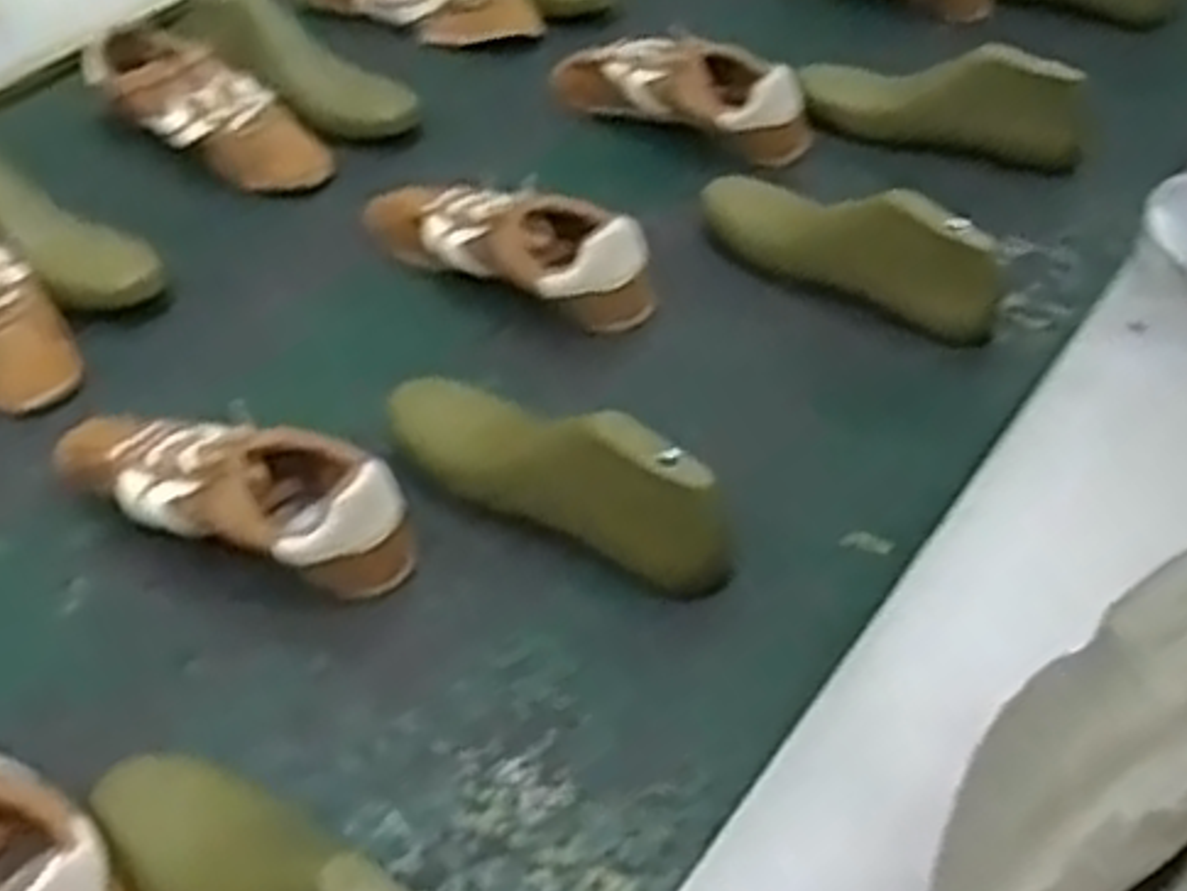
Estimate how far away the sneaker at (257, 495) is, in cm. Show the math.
Edges: (62, 435), (415, 562)
Physical size parallel to the image plane ~ 21.5 cm
Apparent size = sqrt((415 - 62)**2 + (562 - 435)**2) = 375 px
Focal length ~ 1550 px
Distance = focal length * physical size / apparent size = 1550 * 21.5 / 375 = 88.9 cm
